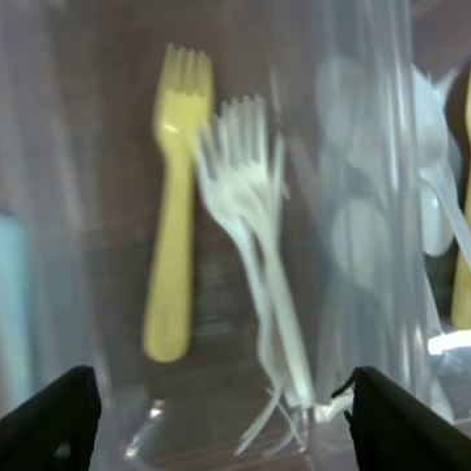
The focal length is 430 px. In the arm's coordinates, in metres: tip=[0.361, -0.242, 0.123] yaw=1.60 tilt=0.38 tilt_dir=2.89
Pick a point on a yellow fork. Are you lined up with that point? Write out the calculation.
Yellow fork: at (185, 87)
Where the gripper would land: (198, 274)
Offset right in the image ≈ -0.007 m
Offset up in the image ≈ 0.097 m
Image right, in the arm's axes = (cos(yaw), sin(yaw)) = (cos(1.60), sin(1.60)) = (-0.029, 1.000)
Image up, in the arm's axes = (-sin(yaw), cos(yaw)) = (-1.000, -0.029)
Move = offset right × image right + offset up × image up = -0.007 × (-0.029, 1.000) + 0.097 × (-1.000, -0.029) = (-0.097, -0.010) m
Goal = tip + move = (0.361, -0.242) + (-0.097, -0.010) = (0.264, -0.252) m
Length of the move = √((-0.097)² + (-0.010)²) = 0.098 m
Lined up (within 0.02 m)? 0.098 ≥ 0.02, so no
